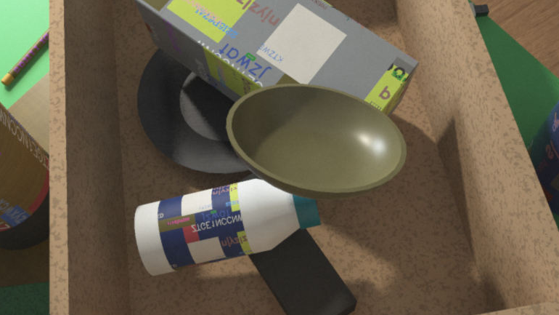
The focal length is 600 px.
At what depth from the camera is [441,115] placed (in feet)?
1.42

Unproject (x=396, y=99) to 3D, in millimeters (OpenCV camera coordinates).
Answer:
(81, -40, 417)

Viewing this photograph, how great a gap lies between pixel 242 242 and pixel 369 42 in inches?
6.11

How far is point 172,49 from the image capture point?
0.45 m

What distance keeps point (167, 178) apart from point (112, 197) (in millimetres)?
50

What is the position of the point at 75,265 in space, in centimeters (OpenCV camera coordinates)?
(-11.0, 5.8, 32.3)

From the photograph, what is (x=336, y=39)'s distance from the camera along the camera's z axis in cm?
40.0

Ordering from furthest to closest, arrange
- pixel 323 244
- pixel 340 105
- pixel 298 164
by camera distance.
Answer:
1. pixel 323 244
2. pixel 340 105
3. pixel 298 164

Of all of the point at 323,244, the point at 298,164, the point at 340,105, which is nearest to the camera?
the point at 298,164

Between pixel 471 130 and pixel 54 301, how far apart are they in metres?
0.26

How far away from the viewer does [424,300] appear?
40.9 centimetres

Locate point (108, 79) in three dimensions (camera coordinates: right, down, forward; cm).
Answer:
(-13.5, -6.1, 47.3)

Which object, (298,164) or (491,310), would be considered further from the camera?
(491,310)

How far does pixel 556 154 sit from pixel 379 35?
18.2cm

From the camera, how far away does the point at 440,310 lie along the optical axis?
0.41m

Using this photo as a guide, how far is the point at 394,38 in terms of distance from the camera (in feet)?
1.65

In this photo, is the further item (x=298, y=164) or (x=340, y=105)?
(x=340, y=105)

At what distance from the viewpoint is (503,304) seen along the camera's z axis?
0.38 meters

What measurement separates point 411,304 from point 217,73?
0.21 metres

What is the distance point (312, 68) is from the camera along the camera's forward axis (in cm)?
39.4

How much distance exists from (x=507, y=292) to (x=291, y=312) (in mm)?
132

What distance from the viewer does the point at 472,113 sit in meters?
0.37
